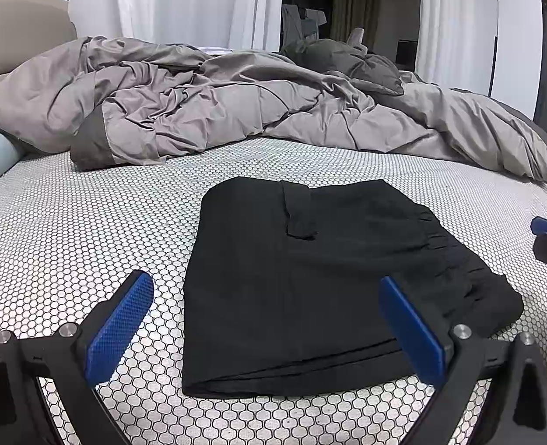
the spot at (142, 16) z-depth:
1.263 m
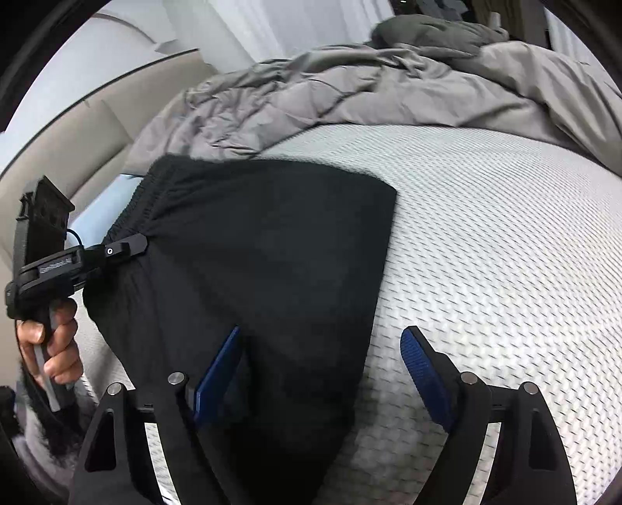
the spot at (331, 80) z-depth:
0.478 m
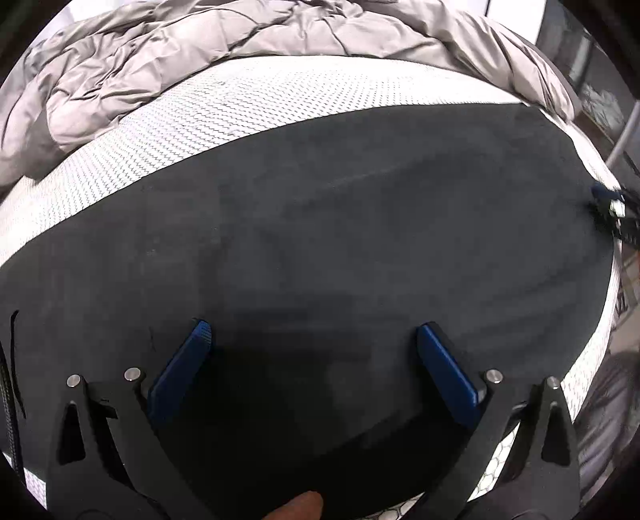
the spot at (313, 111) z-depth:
0.232 m
